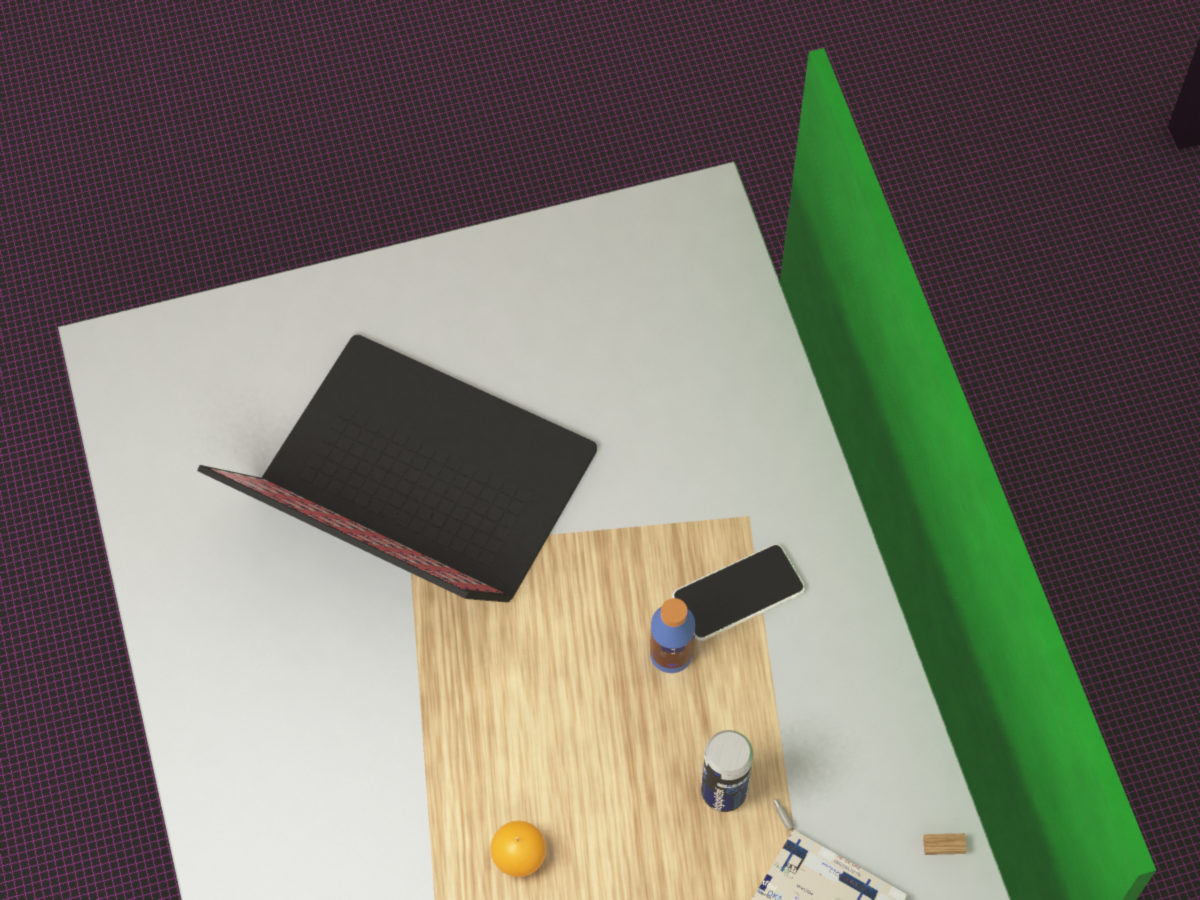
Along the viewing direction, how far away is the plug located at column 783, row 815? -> 2.77 meters
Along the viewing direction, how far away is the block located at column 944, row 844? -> 2.75 meters
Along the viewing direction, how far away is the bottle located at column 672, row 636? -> 2.77 meters
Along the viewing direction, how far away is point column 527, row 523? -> 2.94 meters
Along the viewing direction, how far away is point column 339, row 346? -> 3.06 meters
